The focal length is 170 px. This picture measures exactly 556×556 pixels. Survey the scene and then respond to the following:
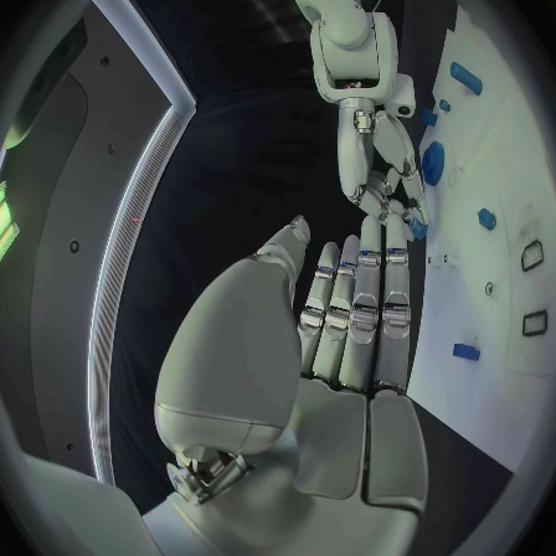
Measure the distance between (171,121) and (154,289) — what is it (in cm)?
112.7

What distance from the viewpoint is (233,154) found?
79.4 centimetres

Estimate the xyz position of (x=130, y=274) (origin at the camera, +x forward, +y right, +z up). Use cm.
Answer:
(89.4, -98.6, 1.9)

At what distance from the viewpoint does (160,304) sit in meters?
0.733

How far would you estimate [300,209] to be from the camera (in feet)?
2.025

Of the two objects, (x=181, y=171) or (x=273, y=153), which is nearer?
(x=273, y=153)

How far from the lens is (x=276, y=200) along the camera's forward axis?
25.79 inches

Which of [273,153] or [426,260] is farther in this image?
[273,153]

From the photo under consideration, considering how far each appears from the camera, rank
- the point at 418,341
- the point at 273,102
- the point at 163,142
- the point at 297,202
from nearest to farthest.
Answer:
the point at 418,341 < the point at 297,202 < the point at 273,102 < the point at 163,142

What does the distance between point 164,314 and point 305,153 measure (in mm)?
882

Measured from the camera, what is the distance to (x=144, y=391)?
64.1 cm

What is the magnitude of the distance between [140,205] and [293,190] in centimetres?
111.4

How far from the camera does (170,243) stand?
80.0 centimetres

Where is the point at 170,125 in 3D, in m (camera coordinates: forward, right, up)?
(1.011, -0.869, 0.992)

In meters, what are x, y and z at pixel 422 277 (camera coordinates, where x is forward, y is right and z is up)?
(0.210, 0.225, 0.001)

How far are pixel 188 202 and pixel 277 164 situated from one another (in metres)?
0.512

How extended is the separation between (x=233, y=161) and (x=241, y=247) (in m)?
0.406

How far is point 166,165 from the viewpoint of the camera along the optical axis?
3.412ft

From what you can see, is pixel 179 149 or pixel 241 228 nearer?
pixel 241 228

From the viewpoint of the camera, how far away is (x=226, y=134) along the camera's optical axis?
0.863 m

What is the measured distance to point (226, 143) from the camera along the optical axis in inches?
33.10

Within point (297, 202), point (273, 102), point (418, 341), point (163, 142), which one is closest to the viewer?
point (418, 341)

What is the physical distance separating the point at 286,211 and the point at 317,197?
4.92 inches
